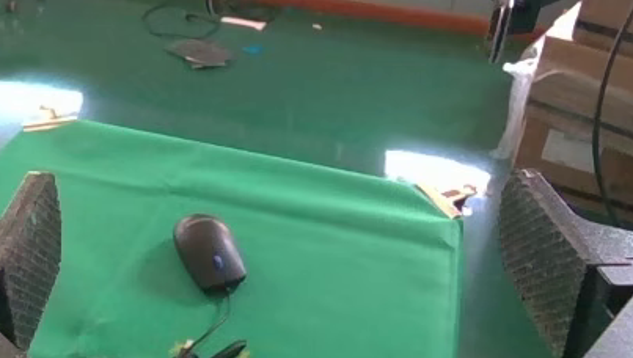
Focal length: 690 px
Query: delta depth pixel <285, 200> vs the mouse seen at <209, 252>, in millimetres? No need to be exact.
Result: 132 mm
Query: Depth estimate for pixel <374, 263>, please. [millimetres] No need to be exact.
Result: 770 mm
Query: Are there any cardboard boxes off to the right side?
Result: Yes, brown cardboard boxes are stacked on the right.
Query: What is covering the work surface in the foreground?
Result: A green cloth, held at its far corners by clips, covers the surface.
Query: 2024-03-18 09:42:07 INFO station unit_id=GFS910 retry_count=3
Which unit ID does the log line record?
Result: GFS910
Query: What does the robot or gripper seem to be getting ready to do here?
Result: It seems to be getting ready to pick up or move the dark computer mouse, though the exact task isn't clear.
